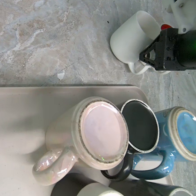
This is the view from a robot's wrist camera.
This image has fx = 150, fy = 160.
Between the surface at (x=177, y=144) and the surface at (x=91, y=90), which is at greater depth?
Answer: The surface at (x=91, y=90)
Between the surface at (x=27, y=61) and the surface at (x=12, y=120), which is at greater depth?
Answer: The surface at (x=27, y=61)
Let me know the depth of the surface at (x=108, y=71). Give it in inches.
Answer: 16.1 inches
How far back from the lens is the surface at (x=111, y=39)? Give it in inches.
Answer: 17.3 inches
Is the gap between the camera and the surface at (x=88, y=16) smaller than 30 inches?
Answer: Yes
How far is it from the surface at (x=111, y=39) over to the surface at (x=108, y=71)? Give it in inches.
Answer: 3.6 inches
